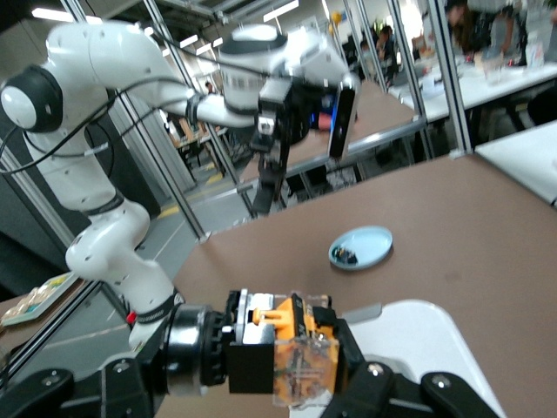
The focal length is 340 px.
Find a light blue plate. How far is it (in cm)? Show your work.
Pixel: (370, 243)
Endpoints: (329, 259), (392, 238)
Size in the image = √((392 − 329)² + (259 − 238)²) = 66 px
Real size ≈ 18.3 cm
Distance = focal length × real size / size in the image = 340 × 18.3 / 66 = 94.3 cm
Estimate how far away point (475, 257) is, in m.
0.761
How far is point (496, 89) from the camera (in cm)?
181.7
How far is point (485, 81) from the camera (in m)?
2.008
